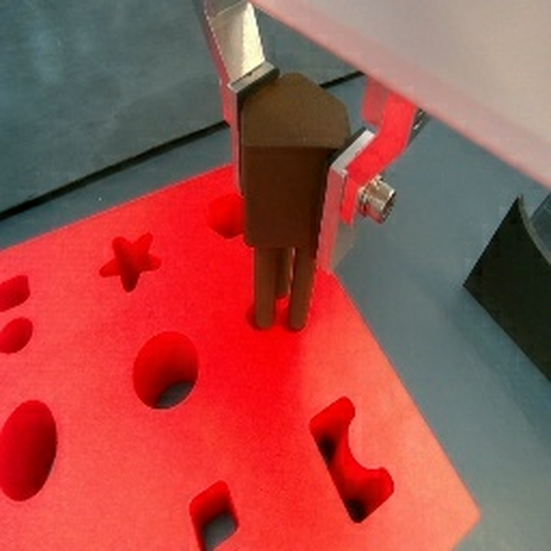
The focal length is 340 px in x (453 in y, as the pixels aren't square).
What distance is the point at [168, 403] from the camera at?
22.0cm
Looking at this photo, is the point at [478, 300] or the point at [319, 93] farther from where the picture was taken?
The point at [478, 300]
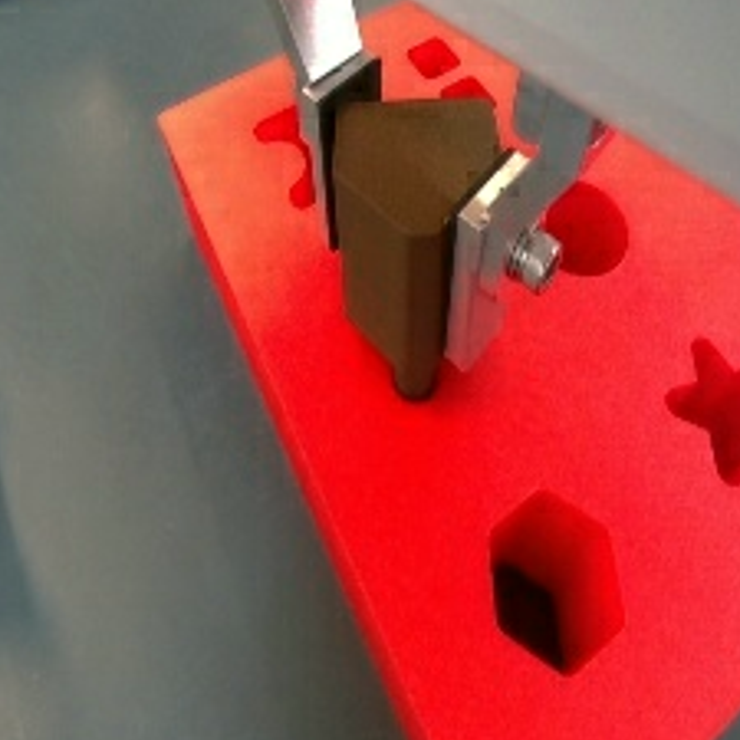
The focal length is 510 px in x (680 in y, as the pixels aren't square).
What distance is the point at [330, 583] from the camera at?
17.5cm
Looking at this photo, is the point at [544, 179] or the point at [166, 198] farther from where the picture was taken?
The point at [166, 198]
